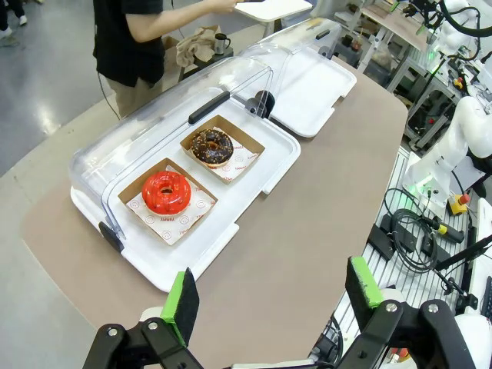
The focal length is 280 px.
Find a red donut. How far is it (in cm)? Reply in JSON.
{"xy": [166, 191], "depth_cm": 51.2}
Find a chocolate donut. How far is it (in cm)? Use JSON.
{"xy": [212, 147], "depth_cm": 59.3}
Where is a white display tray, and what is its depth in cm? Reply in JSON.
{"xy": [157, 260], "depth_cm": 45.9}
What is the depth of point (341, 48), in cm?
237.8
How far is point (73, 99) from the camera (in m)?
1.71
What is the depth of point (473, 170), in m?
1.71
